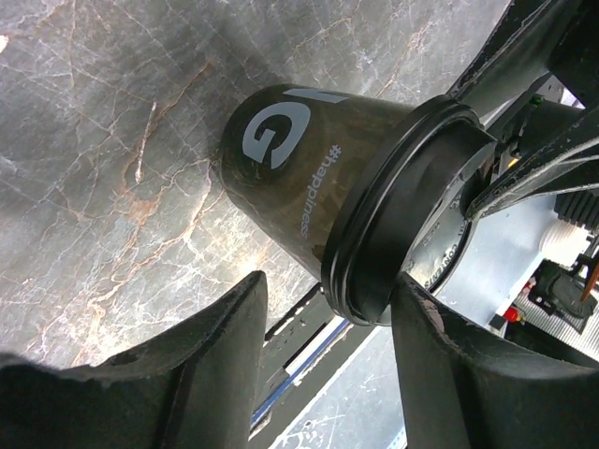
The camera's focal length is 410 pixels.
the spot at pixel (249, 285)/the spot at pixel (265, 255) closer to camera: The spot at pixel (249, 285)
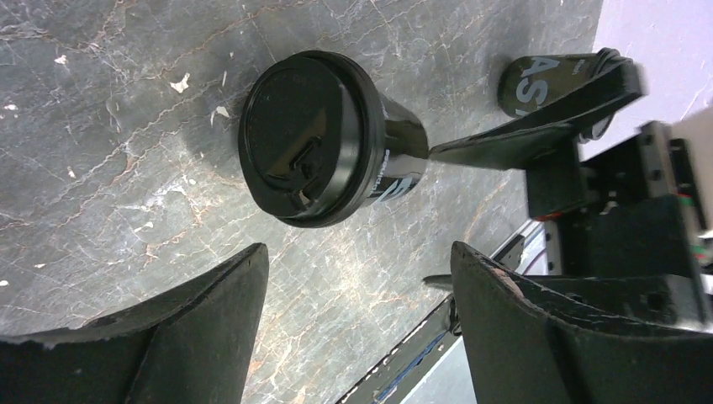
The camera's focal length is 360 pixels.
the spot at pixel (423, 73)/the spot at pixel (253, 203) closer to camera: The spot at pixel (253, 203)
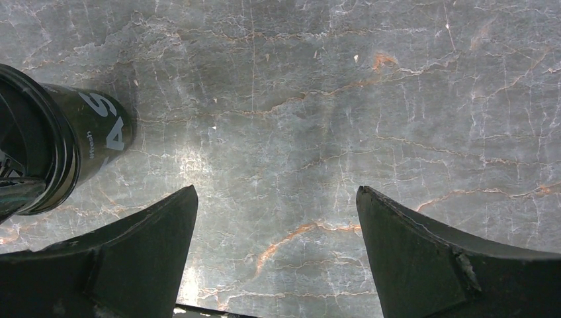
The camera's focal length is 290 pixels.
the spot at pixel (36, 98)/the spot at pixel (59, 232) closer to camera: The spot at pixel (36, 98)
